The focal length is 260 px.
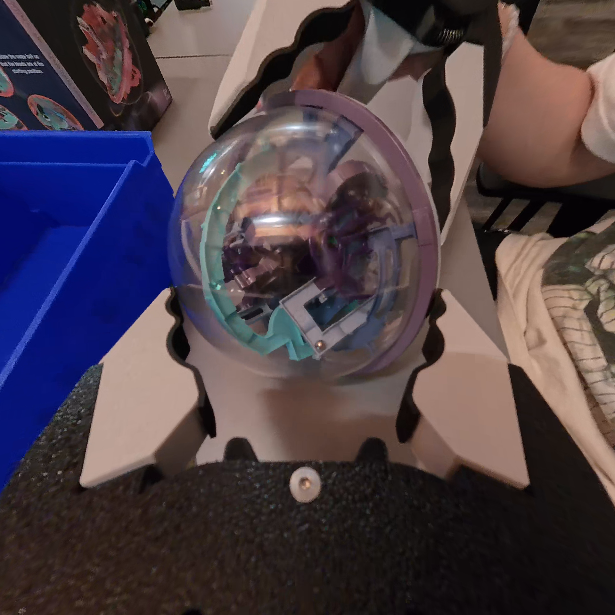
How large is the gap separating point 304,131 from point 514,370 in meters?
0.118

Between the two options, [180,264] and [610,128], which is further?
[610,128]

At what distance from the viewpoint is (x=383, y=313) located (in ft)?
0.389

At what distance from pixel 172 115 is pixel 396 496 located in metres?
0.548

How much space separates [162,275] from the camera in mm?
245

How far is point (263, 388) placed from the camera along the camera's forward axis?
8.39 inches

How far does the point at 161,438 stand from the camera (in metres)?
0.061

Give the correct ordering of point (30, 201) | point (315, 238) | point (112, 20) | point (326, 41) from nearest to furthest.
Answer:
point (315, 238) → point (326, 41) → point (30, 201) → point (112, 20)

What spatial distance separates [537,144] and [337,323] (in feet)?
1.091

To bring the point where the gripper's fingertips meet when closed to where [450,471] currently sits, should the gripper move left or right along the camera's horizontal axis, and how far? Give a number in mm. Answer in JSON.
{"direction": "right", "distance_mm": 33}

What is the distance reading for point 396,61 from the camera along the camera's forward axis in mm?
150

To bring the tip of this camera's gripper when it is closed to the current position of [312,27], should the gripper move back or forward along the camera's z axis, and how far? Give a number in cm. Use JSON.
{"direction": "back", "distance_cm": 3.4}

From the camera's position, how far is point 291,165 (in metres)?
0.109

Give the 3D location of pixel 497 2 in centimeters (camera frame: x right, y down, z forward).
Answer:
(10.0, -16.1, 13.6)

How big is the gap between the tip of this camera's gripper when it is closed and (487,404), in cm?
10.4

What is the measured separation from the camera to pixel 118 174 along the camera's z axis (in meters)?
0.238

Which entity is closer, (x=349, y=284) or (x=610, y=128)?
(x=349, y=284)

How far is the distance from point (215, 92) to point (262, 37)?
432 millimetres

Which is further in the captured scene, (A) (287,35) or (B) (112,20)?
(B) (112,20)

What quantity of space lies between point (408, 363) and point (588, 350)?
155 millimetres

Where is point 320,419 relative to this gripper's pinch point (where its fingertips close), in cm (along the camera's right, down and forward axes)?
(1.0, 10.1, 4.8)

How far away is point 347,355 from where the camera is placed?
0.406 feet

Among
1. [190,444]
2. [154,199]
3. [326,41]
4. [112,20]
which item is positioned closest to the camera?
[190,444]

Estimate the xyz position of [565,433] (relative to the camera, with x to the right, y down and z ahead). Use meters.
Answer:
(0.063, 0.031, 0.063)

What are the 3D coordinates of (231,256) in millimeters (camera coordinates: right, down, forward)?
(-33, -22, 113)

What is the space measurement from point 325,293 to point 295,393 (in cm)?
12.4

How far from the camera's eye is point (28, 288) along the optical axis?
10.59 inches
